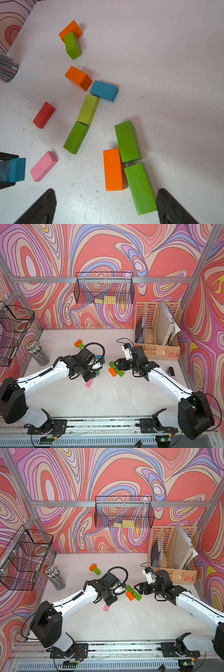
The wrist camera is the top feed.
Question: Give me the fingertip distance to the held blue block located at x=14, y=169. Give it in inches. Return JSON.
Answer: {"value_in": 6.4}

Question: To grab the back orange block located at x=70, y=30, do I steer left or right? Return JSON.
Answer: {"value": "left"}

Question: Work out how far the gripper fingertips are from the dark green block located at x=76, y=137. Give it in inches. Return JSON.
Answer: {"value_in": 7.8}

